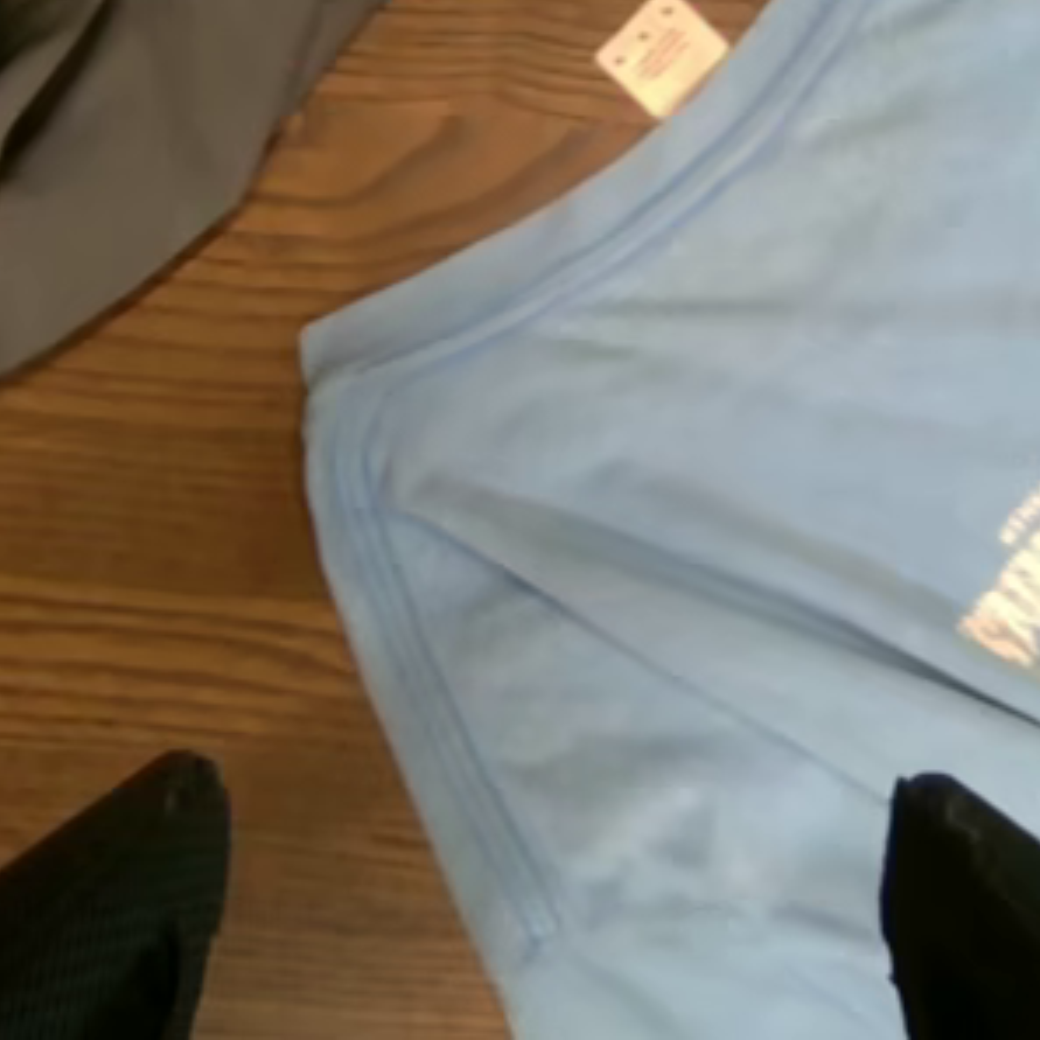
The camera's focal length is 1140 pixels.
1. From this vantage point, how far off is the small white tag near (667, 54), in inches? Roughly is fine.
about 11 inches
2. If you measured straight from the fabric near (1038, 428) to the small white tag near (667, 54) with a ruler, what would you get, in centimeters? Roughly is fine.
about 13 centimeters
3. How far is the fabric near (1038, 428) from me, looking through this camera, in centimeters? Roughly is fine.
about 28 centimeters
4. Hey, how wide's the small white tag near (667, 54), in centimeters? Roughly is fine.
about 3 centimeters
